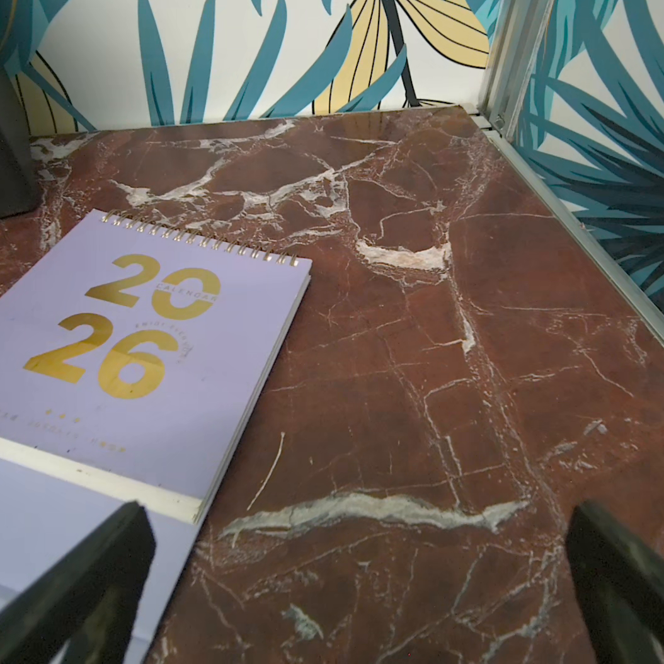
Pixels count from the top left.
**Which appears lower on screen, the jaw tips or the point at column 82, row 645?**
The point at column 82, row 645

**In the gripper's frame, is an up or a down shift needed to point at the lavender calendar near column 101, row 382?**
Down

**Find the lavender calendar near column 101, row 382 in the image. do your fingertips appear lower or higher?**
Lower

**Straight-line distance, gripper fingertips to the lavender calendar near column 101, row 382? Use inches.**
About 6.3 inches

